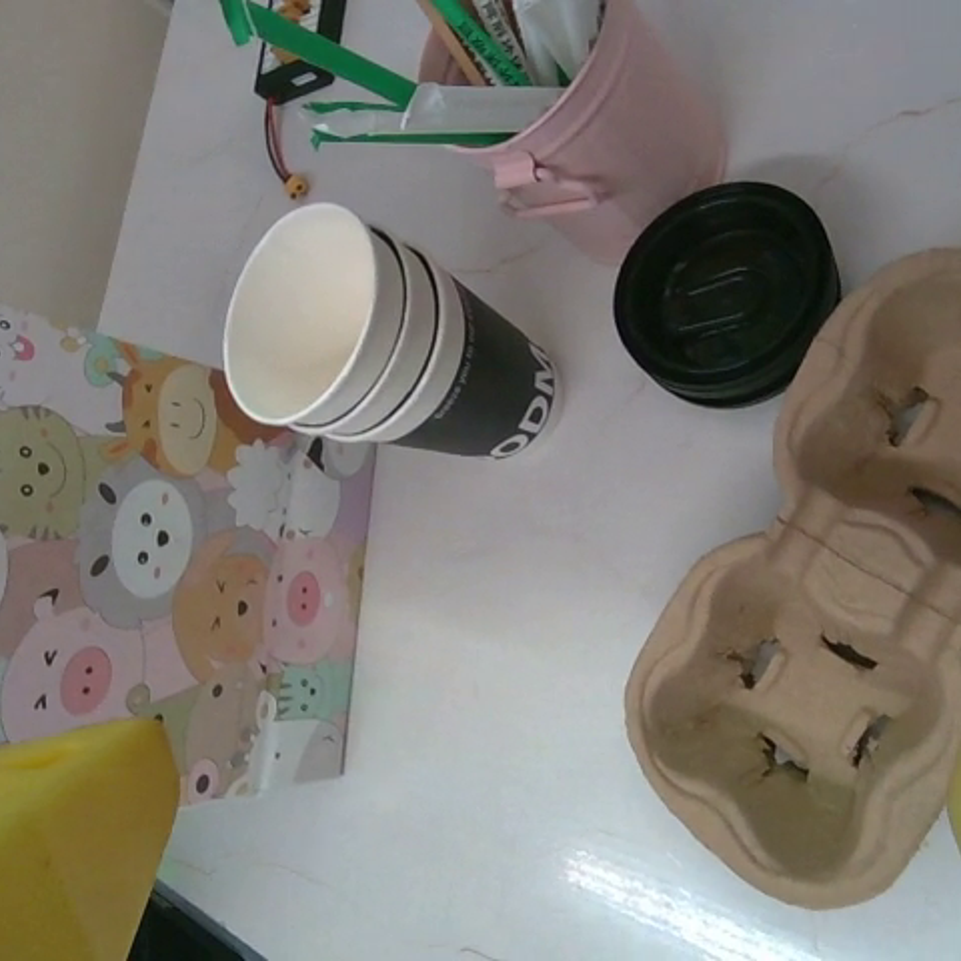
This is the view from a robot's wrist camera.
Q1. To close the sideways distance to the black lid, should the arm shift left or right as seen by the wrist camera?
A. left
B. right
A1. B

Q2. For a grab at the centre of this view, which way would the grab be too far relative to the black lid, left or right?
A. right
B. left
A2. B

